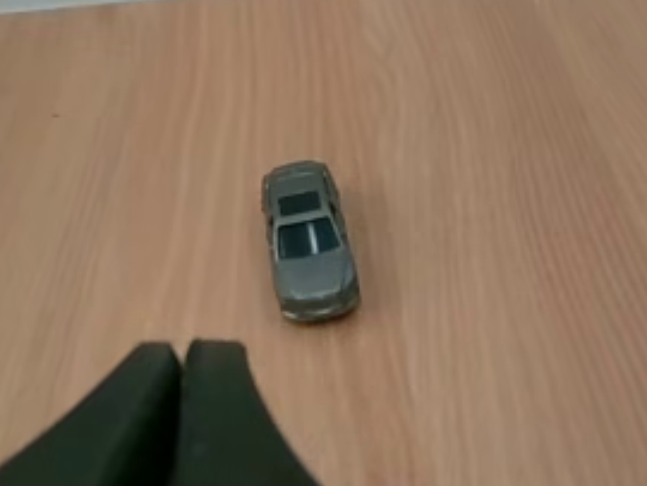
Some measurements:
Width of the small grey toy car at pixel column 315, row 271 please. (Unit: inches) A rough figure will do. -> 1 inch
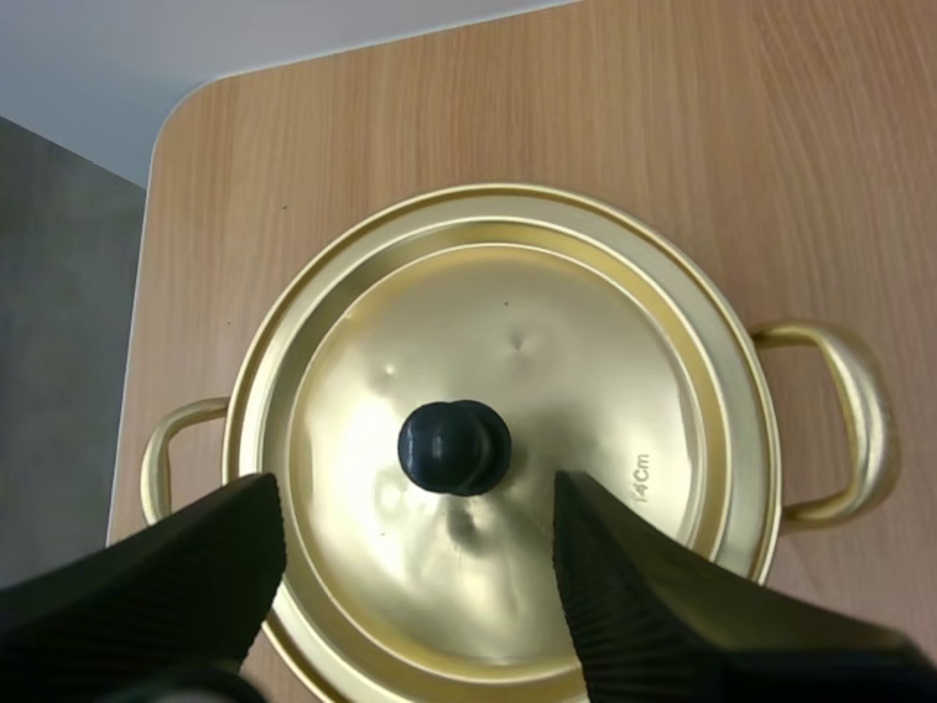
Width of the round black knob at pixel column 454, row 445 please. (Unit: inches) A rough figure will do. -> 1 inch
